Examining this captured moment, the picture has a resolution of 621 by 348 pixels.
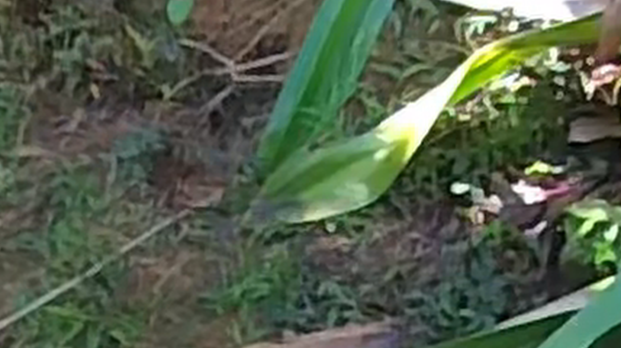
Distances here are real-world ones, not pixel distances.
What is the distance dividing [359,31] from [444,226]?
37.8cm

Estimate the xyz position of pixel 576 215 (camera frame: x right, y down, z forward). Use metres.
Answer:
(0.312, 0.049, 1.336)

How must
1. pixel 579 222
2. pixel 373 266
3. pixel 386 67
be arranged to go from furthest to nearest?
pixel 386 67, pixel 373 266, pixel 579 222

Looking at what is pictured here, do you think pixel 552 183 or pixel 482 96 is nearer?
pixel 552 183

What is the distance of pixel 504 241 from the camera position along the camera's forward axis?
1435 millimetres

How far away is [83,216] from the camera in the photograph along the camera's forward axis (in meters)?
1.686

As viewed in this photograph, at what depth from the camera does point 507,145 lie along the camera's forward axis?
4.984 ft

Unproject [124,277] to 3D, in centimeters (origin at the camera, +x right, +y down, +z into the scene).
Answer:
(-25.2, 14.0, 155.9)

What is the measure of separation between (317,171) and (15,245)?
17.94 inches

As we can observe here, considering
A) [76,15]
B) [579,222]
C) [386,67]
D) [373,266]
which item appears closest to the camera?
[579,222]

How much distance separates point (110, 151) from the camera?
178.2cm

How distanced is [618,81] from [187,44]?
2.666 ft

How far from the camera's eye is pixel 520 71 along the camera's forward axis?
155.3 cm

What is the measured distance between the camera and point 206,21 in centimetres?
223.2

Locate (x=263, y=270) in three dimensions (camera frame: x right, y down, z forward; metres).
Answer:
(-0.063, 0.129, 1.539)

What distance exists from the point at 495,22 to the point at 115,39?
0.738m

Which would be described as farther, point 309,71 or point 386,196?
point 309,71

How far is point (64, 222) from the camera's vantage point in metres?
1.685

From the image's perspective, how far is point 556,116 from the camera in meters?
1.548

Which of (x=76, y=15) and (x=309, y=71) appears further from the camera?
(x=76, y=15)

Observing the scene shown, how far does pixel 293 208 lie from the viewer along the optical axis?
5.250ft

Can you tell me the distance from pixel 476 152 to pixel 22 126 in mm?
801

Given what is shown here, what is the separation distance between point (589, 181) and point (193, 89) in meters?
0.727
